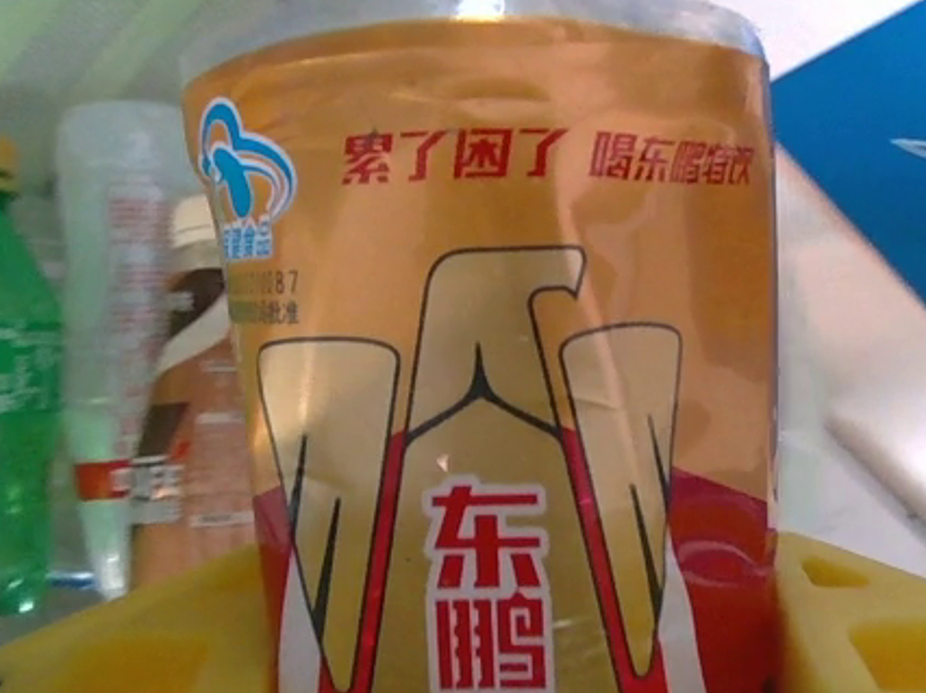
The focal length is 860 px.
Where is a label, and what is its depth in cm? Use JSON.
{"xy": [503, 316], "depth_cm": 6.0}
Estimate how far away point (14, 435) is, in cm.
27.3
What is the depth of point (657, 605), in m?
0.062
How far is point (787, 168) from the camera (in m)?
0.481
